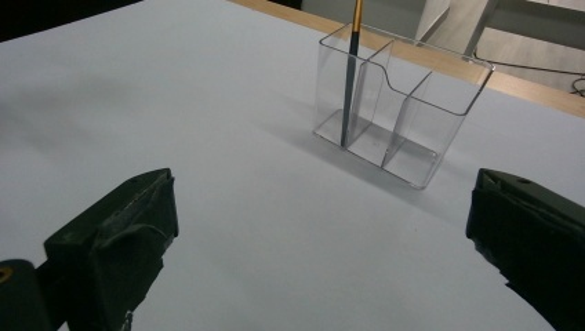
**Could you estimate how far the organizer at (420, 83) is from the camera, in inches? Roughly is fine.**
The organizer at (420, 83) sits about 10 inches away.

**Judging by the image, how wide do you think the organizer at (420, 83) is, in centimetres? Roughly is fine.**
13 centimetres or so.

